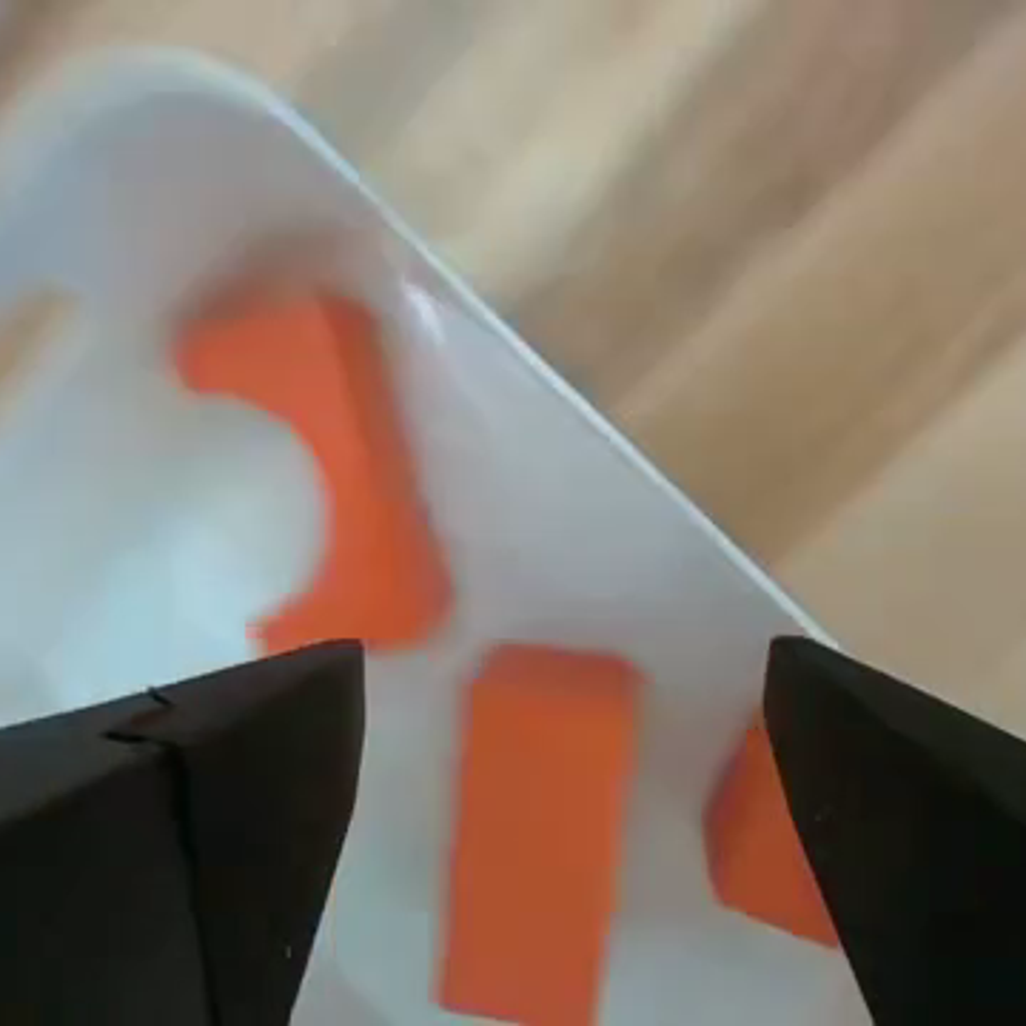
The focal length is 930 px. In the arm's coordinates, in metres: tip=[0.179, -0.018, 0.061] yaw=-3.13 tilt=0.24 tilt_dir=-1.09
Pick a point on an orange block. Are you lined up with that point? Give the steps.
Orange block: at (551, 699)
Spot straight below the gripper: (578, 562)
Offset right in the image: about -0.004 m
Offset up in the image: about -0.019 m
Image right, in the arm's axes = (cos(yaw), sin(yaw)) = (cos(-3.13), sin(-3.13)) = (-1.000, -0.012)
Image up, in the arm's axes = (-sin(yaw), cos(yaw)) = (0.012, -1.000)
Move = offset right * image right + offset up * image up = -0.004 * (-1.000, -0.012) + (-0.019) * (0.012, -1.000) = (0.004, 0.019) m
New position = tip + move = (0.179, -0.018) + (0.004, 0.019) = (0.183, 0.001) m
Distance to move = sqrt(0.004^2 + 0.019^2) = 0.019 m
Lined up (within 0.02 m)? 0.019 < 0.02, so yes
